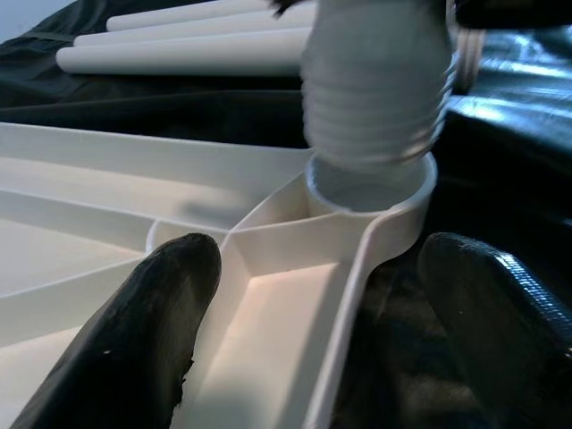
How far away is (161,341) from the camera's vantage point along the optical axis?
0.215 feet

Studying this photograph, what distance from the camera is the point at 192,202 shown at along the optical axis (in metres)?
0.212

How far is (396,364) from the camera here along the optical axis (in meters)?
0.126

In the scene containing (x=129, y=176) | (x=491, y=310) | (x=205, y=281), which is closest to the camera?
(x=491, y=310)

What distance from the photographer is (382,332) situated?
13.6 cm

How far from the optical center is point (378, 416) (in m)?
0.116

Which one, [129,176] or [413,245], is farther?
[129,176]

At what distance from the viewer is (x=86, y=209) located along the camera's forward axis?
0.610 feet

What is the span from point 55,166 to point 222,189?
14.5 centimetres

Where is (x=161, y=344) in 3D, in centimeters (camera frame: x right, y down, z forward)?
(-2.3, 2.4, 6.6)

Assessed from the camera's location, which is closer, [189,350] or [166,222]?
[189,350]

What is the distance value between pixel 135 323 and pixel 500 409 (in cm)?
7.1

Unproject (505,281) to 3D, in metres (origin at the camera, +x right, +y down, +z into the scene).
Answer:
(0.041, 0.013, 0.067)

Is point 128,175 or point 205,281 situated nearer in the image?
point 205,281

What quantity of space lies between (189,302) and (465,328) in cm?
6.3

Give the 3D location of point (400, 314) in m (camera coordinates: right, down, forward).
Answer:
(0.043, 0.039, 0.138)

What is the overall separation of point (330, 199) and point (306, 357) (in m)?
0.066

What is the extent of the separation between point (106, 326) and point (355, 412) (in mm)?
94

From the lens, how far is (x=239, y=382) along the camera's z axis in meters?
0.129

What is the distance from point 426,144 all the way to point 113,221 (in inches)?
6.00

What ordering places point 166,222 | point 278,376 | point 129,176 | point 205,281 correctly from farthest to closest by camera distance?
point 129,176 → point 166,222 → point 278,376 → point 205,281

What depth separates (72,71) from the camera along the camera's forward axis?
0.378m

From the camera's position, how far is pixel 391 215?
0.441ft
